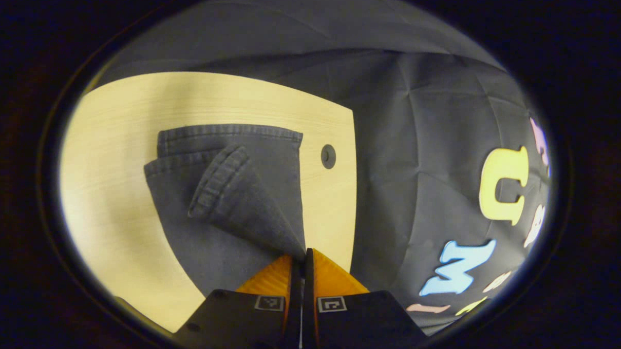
<question>Which is further into the scene, pixel (387, 90) or pixel (289, 116)?</question>
<answer>pixel (387, 90)</answer>
<question>Let me know the depth of pixel (185, 191). Report lengths in millimeters. Leave out the unit.</question>
<answer>148</answer>
<question>In this image, which is closer: pixel (371, 80) or pixel (425, 204)?</question>
<answer>pixel (425, 204)</answer>
<question>Compute the norm of the vector from pixel (371, 80) to pixel (363, 176). Report lengths in millimeters. Leave out the unit.</question>
<answer>612</answer>
<question>What distance separates pixel (363, 176) from the camera in millimeters? Leave out the unit.</question>
<answer>728</answer>
<question>Distance from camera to pixel (413, 240): does it exceed 300 mm? (Y/N)</question>
<answer>Y</answer>
